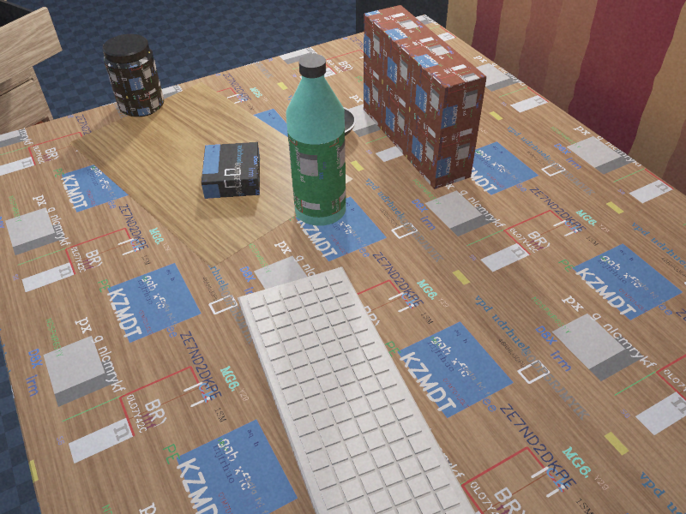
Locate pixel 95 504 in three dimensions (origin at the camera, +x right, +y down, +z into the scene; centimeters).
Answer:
(-22.7, 22.7, 59.6)

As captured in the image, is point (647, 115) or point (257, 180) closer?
point (257, 180)

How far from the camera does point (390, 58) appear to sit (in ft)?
2.93

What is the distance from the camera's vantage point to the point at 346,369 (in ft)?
2.21

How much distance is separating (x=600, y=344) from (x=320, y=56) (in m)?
0.44

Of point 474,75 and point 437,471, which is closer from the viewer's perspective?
point 437,471

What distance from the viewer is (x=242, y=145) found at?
0.93 metres

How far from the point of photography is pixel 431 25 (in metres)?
1.24

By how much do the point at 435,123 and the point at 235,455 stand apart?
1.552 ft

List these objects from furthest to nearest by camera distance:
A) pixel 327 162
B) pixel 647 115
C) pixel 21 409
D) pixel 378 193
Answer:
pixel 647 115, pixel 378 193, pixel 327 162, pixel 21 409

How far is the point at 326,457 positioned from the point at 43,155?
65.5 centimetres

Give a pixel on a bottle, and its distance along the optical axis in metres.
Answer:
[316, 146], 0.760 metres

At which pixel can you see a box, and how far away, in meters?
(231,170), 0.888 meters

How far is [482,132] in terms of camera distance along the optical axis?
3.252ft

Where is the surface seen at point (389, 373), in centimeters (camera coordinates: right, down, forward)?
(4.8, 12.0, 67.0)

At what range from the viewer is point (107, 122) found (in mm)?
1026

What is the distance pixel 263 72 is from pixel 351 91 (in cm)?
16.4

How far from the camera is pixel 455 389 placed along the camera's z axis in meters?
0.68

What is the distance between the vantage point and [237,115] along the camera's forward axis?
40.72 inches
